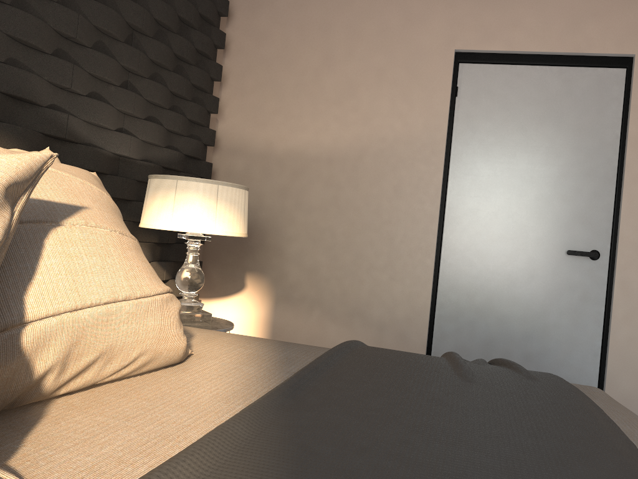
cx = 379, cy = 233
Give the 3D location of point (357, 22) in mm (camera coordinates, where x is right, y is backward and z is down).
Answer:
(-133, -3358, -1297)

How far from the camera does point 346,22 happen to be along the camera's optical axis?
3372 millimetres

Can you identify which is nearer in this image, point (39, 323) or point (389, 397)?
point (39, 323)

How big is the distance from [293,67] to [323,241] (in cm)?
111

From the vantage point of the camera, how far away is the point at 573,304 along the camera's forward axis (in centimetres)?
311

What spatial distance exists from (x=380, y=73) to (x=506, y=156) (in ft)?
2.97

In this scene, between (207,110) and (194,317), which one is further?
(207,110)

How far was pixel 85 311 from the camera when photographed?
0.84 meters

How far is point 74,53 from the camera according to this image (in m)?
2.21

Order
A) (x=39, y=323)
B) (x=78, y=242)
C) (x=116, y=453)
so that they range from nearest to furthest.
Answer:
(x=116, y=453), (x=39, y=323), (x=78, y=242)

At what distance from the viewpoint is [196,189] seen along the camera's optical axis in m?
2.26

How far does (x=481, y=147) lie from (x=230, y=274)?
1.74 metres

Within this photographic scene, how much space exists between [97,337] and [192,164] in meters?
2.46

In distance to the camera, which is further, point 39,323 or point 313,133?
point 313,133

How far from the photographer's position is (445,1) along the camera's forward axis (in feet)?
10.7

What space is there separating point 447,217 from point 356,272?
63 centimetres

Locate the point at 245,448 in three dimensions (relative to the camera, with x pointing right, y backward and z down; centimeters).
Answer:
(-17, -68, 27)

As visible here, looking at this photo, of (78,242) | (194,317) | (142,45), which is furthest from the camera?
(142,45)

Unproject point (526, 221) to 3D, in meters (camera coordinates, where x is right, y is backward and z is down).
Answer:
(0.85, -3.17, -0.07)

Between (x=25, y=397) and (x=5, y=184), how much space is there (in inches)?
12.6

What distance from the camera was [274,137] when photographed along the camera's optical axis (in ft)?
11.3

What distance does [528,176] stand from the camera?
318cm

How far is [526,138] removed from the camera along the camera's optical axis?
3191 mm
